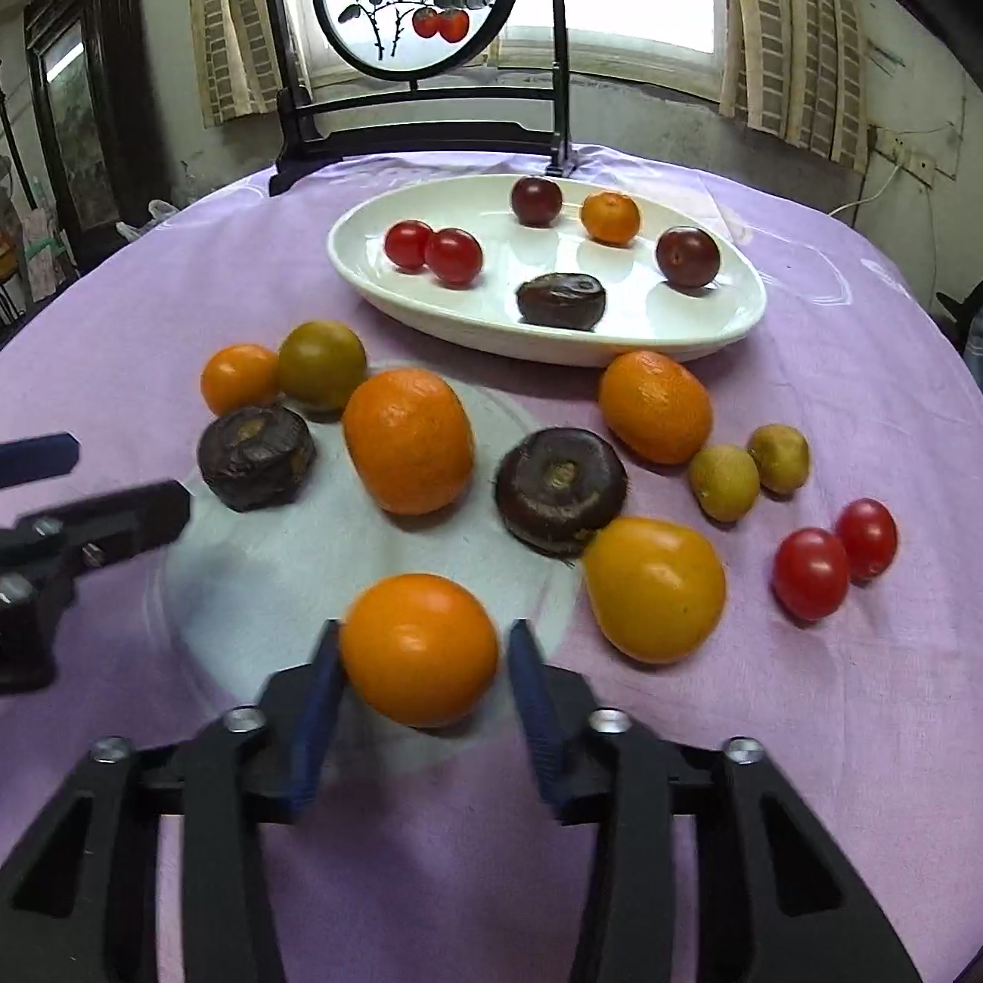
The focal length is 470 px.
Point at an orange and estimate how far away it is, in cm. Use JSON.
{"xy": [416, 640], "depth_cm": 9.7}
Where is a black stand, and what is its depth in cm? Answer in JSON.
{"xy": [306, 151], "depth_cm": 46.5}
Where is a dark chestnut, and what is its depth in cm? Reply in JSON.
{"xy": [562, 482], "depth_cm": 13.7}
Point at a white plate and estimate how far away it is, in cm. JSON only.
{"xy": [655, 315], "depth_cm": 21.1}
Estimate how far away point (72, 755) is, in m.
0.109
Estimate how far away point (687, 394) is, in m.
0.138
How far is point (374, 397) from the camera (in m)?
0.133
